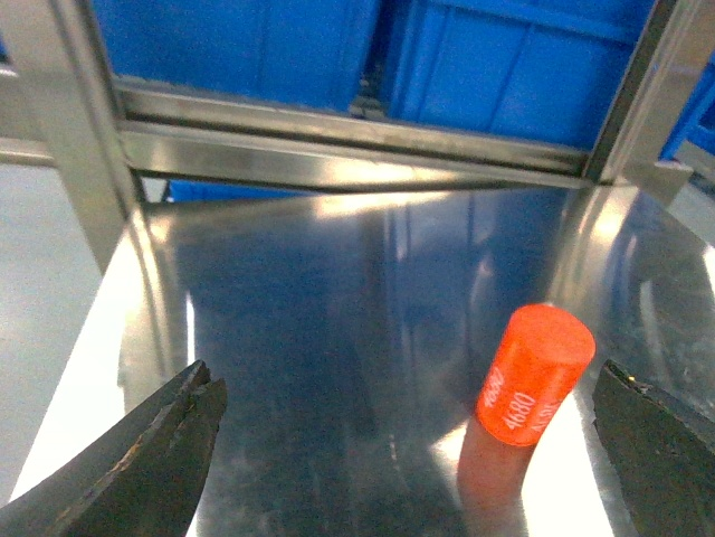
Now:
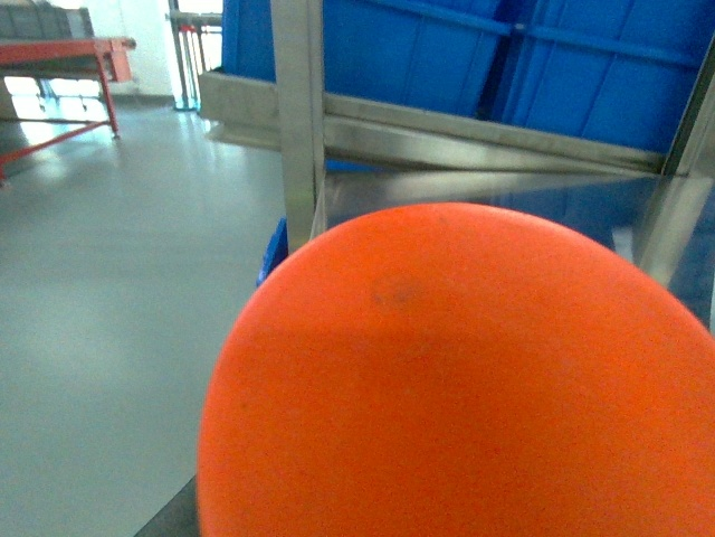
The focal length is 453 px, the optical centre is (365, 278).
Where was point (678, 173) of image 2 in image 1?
[601, 181]
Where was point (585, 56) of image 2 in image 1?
[494, 27]
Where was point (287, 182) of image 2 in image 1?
[84, 219]
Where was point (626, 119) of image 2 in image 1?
[544, 108]
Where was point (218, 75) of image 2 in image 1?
out of view
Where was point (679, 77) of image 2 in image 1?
[609, 56]
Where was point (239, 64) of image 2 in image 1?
out of view
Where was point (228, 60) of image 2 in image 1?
out of view
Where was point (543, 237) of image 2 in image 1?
moved
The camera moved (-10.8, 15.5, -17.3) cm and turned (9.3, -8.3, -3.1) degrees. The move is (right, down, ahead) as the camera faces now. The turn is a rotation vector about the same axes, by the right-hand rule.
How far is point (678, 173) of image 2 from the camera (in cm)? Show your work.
In image 1: (601, 181)
Lens distortion: small
With the camera's turn undone = (601, 181) rotated by (-9.3, 8.3, 3.1) degrees = (689, 266)
Parallax in y = 266 - 173 = 93 px
Pixels from centre = 266 - 278 = -12 px
Depth = (focal length * move down - pixels from centre * move ahead) / parallax = (453 * 15.5 - (-12) * (-17.3)) / 93 = (7021.5 - 207.6) / 93 = 6813.9 / 93 = 73.3 cm
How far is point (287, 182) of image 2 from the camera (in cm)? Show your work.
In image 1: (84, 219)
Lens distortion: small
With the camera's turn undone = (84, 219) rotated by (-9.3, 8.3, 3.1) degrees = (171, 282)
Parallax in x = 171 - 287 = -116 px
Pixels from centre = 171 - 365 = -194 px
Depth = (focal length * move right - pixels from centre * move ahead) / parallax = (453 * (-10.8) - (-194) * (-17.3)) / (-116) = (-4892.4 - 3356.2) / (-116) = -8248.6 / (-116) = 71.1 cm
